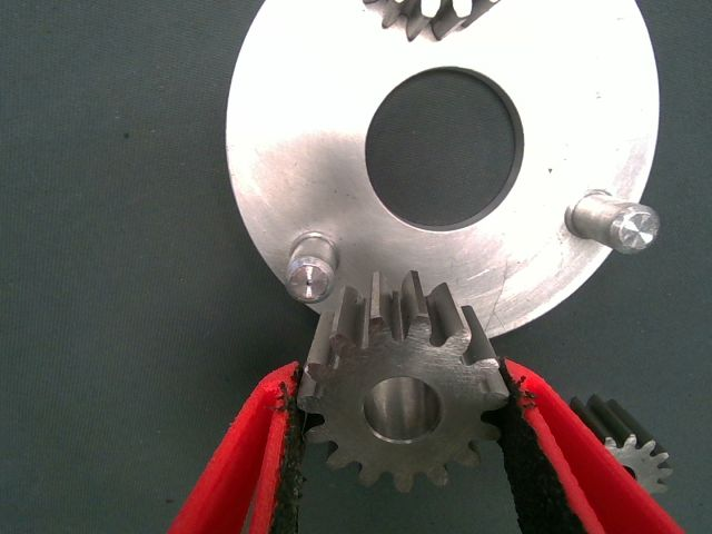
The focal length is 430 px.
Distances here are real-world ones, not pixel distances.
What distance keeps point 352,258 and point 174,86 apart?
0.078 metres

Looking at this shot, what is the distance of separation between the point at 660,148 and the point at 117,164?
0.182m

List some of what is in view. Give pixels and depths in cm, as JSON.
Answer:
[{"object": "bare pin", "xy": [309, 270], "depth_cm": 11.7}, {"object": "planetary gear", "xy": [406, 398], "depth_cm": 9.0}]

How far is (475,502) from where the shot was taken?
19.1 cm

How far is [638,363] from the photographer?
0.171m

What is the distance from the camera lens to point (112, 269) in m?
0.152

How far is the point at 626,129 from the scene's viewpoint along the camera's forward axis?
0.136m

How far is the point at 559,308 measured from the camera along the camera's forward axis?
0.162 m

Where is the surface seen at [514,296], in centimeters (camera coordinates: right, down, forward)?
(5.6, 0.8, 15.3)

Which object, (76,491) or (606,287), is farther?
(76,491)

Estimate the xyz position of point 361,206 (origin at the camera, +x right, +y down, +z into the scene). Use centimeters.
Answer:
(0.1, -2.2, 14.1)

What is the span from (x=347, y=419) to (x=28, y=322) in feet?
0.461

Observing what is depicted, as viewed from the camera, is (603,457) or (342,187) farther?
(342,187)

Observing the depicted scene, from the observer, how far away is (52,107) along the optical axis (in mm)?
134

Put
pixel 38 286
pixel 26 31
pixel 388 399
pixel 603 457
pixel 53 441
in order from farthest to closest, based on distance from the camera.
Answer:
pixel 53 441 → pixel 38 286 → pixel 26 31 → pixel 388 399 → pixel 603 457

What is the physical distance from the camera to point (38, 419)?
0.556 ft

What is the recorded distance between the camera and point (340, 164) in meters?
0.136

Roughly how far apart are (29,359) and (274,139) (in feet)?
0.417
